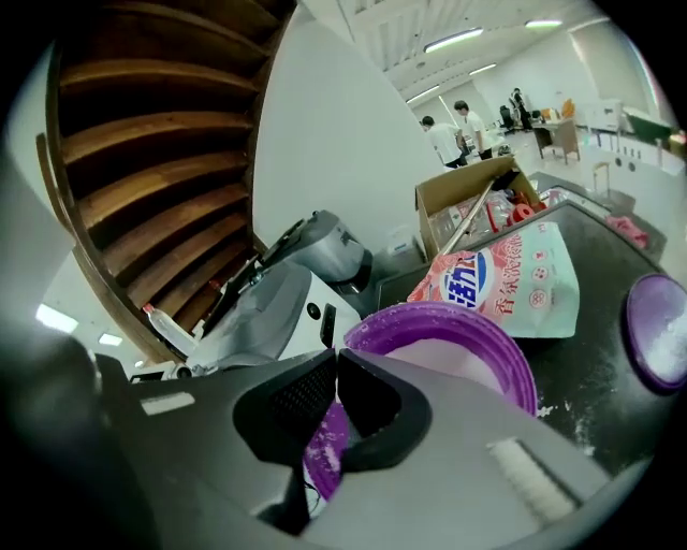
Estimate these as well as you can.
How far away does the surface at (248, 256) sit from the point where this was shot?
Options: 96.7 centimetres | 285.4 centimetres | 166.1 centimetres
166.1 centimetres
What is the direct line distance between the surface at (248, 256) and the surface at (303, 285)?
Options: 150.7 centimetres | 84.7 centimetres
150.7 centimetres
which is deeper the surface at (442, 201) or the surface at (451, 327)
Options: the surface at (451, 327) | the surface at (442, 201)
the surface at (442, 201)
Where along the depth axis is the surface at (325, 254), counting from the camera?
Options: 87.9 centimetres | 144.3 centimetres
87.9 centimetres
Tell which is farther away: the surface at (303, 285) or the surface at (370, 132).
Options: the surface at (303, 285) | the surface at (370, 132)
the surface at (370, 132)
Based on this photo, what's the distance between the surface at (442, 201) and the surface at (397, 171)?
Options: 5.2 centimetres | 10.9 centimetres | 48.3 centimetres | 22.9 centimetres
48.3 centimetres
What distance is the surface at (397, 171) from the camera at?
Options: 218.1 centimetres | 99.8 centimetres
99.8 centimetres
